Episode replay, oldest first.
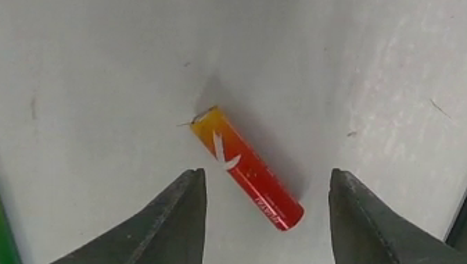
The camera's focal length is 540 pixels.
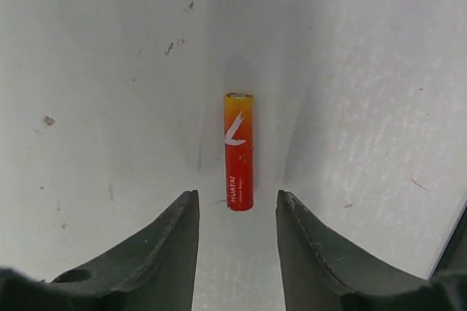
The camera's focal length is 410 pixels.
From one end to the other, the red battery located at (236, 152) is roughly 4.3 cm.
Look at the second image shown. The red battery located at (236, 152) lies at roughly 14.3 cm from the camera.
